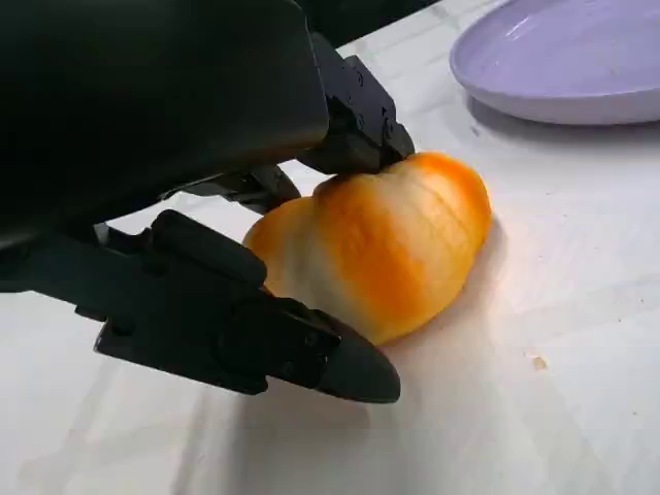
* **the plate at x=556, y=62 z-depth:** 24 cm
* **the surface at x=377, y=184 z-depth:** 13 cm
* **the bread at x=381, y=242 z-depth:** 13 cm
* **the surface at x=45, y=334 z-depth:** 27 cm
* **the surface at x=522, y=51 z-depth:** 26 cm
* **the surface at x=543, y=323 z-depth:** 13 cm
